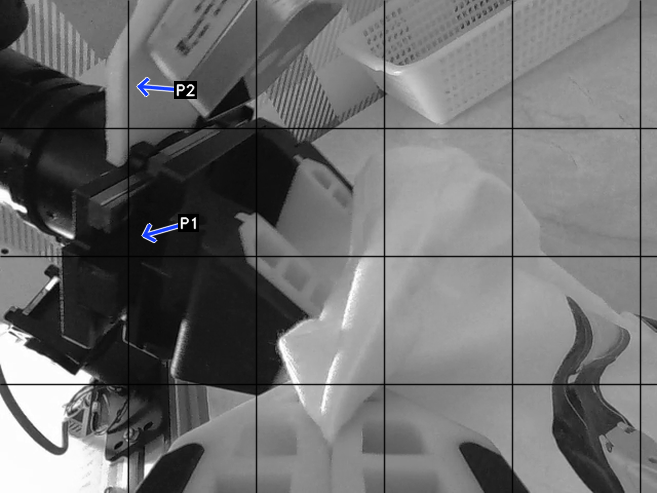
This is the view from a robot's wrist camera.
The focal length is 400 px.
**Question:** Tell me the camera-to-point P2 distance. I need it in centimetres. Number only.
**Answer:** 11.5

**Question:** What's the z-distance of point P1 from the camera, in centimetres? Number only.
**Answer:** 12.5

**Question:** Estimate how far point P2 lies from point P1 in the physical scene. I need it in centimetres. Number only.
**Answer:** 4.4

